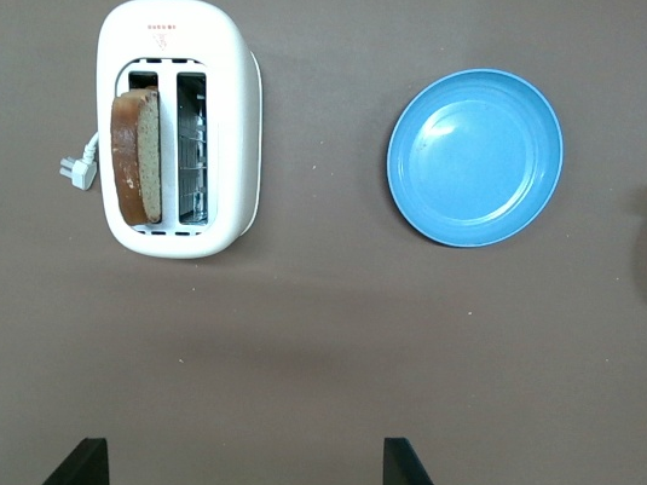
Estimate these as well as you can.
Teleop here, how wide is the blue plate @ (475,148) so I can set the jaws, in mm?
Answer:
196
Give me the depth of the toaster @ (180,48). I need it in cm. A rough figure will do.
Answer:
38
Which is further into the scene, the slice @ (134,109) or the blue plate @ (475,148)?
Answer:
blue plate
